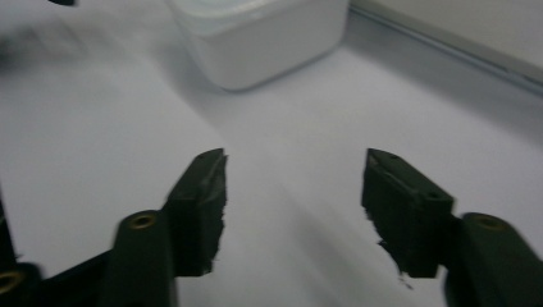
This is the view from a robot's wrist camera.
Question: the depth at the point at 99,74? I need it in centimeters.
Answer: 23.7 cm

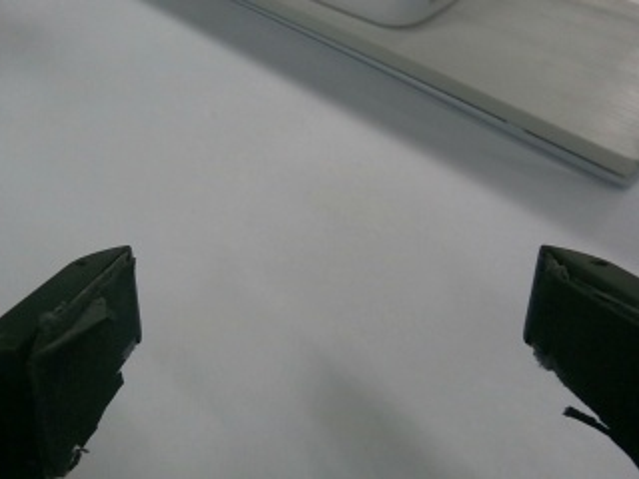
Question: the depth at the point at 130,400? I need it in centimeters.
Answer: 15.0 cm

